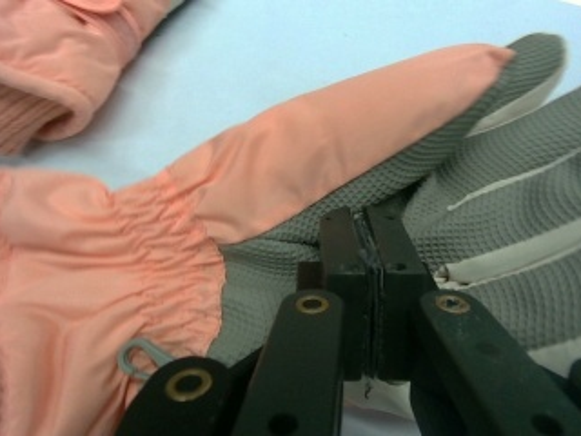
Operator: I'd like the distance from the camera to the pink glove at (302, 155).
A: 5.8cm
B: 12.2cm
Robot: B: 12.2cm
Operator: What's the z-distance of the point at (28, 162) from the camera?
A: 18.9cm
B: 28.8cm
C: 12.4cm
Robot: A: 18.9cm
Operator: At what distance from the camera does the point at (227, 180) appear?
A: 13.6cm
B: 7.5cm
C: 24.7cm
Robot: A: 13.6cm
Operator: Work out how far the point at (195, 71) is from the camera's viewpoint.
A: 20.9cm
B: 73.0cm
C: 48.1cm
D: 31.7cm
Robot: A: 20.9cm
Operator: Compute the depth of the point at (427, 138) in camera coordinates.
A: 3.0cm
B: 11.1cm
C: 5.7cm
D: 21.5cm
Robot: B: 11.1cm
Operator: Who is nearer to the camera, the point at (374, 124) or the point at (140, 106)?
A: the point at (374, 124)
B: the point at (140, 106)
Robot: A: the point at (374, 124)
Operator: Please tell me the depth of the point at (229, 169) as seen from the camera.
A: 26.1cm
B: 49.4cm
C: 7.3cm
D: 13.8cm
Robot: D: 13.8cm
